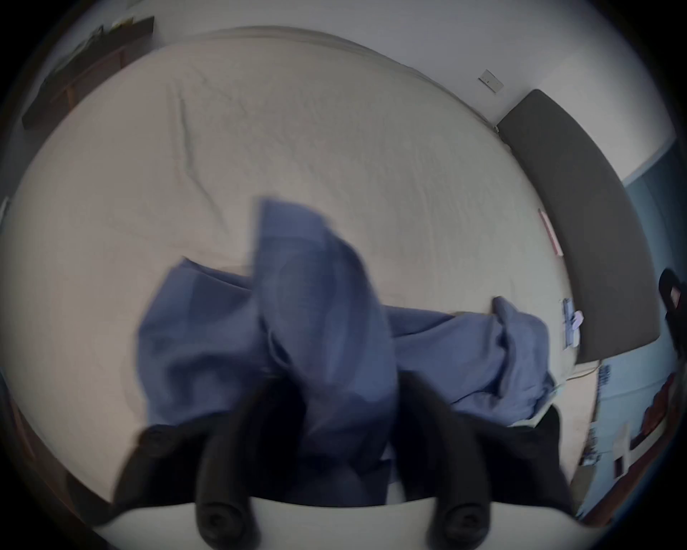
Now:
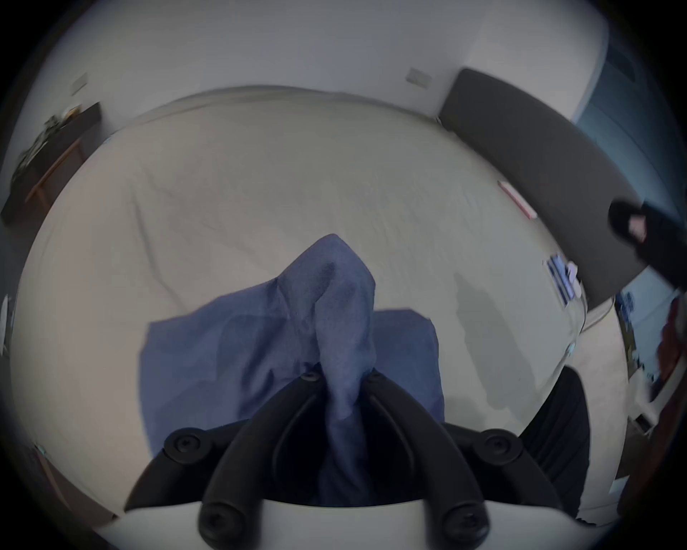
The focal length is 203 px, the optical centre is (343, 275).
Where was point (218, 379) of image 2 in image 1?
[258, 330]
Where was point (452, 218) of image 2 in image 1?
[505, 225]
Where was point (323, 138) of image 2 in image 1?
[401, 101]
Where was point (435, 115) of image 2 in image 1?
[495, 123]
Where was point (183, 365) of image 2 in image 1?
[204, 299]
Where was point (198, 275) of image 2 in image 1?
[251, 185]
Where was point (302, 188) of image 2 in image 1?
[383, 137]
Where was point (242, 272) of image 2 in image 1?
[311, 197]
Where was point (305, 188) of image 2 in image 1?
[386, 138]
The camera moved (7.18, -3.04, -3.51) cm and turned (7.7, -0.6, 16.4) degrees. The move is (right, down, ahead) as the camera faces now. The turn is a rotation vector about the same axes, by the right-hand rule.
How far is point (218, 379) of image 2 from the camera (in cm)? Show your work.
In image 1: (258, 330)
Lens distortion: too large to triangulate
Estimated depth ≈ 13.8 cm
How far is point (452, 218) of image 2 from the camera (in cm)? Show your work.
In image 1: (505, 225)
Lens distortion: too large to triangulate
Estimated depth ≈ 36.5 cm
